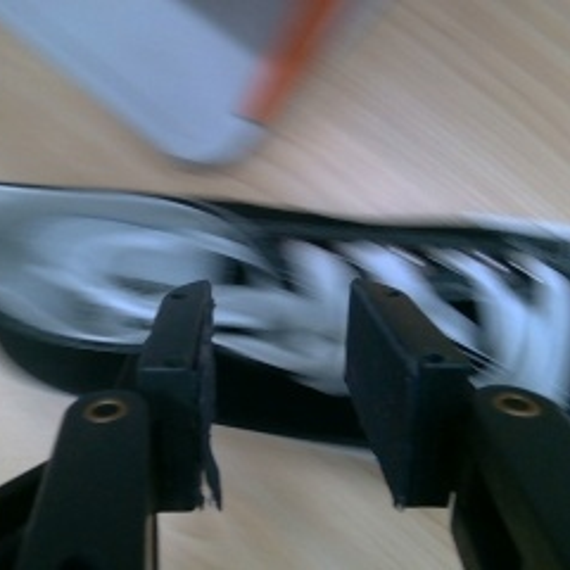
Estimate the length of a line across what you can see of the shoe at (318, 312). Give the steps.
True size ≈ 8.4 cm
Edges: (309, 438), (325, 220)
Apparent size = √((325 − 309)² + (438 − 220)²) = 219 px
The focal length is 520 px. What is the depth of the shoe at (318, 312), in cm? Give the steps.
Distance from the camera = focal length × true size ÷ apparent size = 520 × 8.4 ÷ 219 = 19.9 cm
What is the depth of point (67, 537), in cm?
4.9
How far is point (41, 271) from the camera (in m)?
0.197
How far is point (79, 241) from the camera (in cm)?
19.8
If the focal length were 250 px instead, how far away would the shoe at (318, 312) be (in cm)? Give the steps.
Distance from the camera = focal length × true size ÷ apparent size = 250 × 8.4 ÷ 219 = 9.6 cm
